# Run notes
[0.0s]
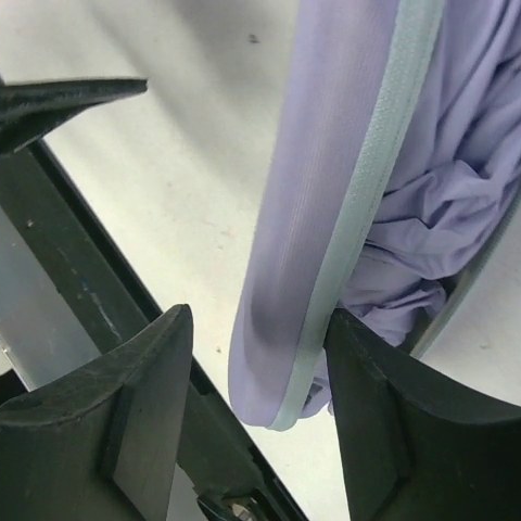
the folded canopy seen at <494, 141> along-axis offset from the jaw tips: 0.041 m
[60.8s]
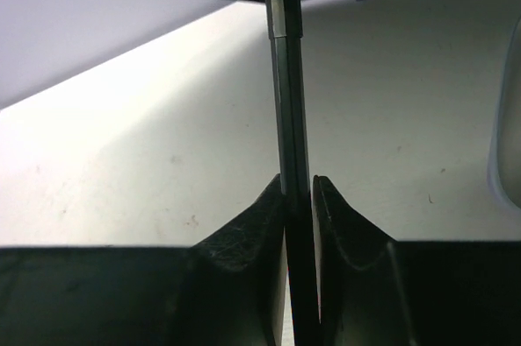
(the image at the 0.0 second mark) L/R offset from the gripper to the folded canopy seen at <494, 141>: 0.075 m right
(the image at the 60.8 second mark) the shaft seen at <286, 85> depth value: 0.107 m
